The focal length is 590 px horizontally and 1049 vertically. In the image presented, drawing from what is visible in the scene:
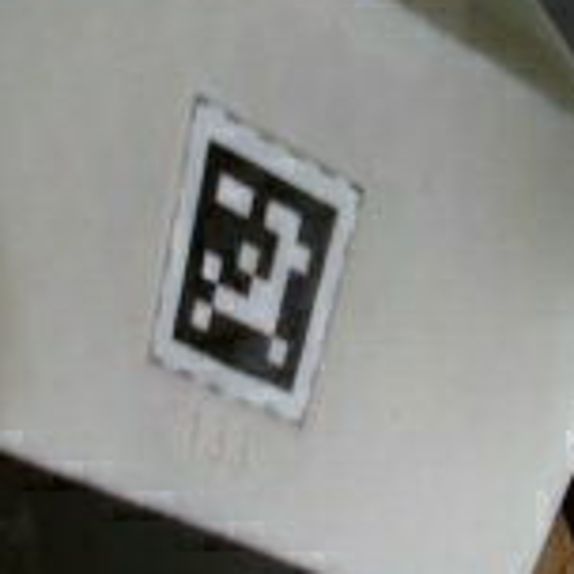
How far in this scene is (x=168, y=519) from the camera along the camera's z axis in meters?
0.33

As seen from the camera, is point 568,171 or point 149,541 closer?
point 568,171

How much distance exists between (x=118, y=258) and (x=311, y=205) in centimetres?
2.8

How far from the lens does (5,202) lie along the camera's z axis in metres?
0.08

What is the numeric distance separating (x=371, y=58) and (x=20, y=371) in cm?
5.8

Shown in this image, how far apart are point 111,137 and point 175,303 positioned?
0.055 feet

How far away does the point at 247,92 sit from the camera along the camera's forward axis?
0.265 ft

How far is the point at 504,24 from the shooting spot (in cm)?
10.0

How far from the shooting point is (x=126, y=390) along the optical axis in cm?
9.3

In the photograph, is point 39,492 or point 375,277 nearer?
point 375,277

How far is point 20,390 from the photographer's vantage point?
0.09 m

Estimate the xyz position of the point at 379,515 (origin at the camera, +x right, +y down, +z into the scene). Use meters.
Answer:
(0.016, 0.022, 0.103)

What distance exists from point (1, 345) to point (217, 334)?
0.102ft

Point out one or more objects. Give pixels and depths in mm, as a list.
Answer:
- large white plastic cabinet (213,168): 83 mm

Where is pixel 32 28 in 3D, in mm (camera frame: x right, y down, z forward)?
(-32, -19, 76)

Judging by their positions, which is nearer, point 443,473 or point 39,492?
point 443,473

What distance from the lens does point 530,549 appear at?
0.350 ft

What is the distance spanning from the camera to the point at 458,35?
0.266 feet
